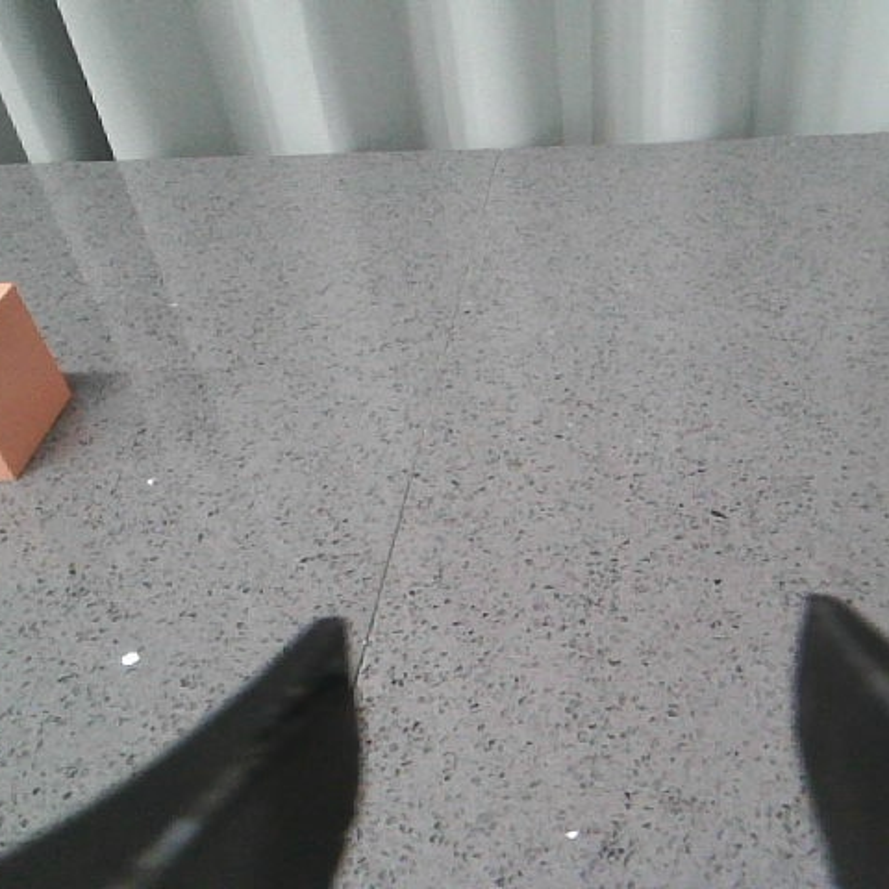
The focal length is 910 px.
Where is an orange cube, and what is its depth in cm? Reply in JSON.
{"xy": [19, 388], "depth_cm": 39.3}
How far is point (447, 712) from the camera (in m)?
0.287
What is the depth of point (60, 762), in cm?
28.2
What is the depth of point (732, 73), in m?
0.611
